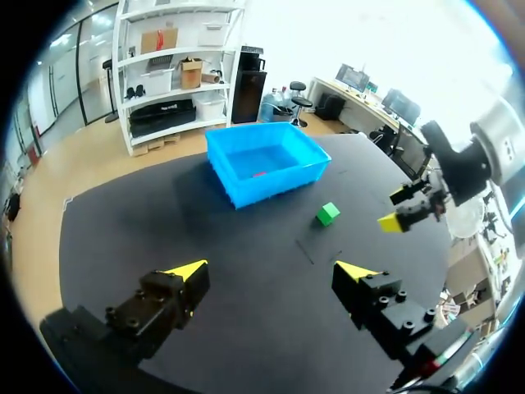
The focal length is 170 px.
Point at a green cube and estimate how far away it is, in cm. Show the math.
Position in the image: (327, 213)
Edges: (319, 222), (335, 206)
Size in the image = sqrt((335 - 319)^2 + (222 - 206)^2) = 23 px
Actual size ≈ 4.3 cm
Distance = focal length * actual size / size in the image = 170 * 4.3 / 23 = 31.8 cm
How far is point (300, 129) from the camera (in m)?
2.188
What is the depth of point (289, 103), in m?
2.108
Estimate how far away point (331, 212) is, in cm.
31.2
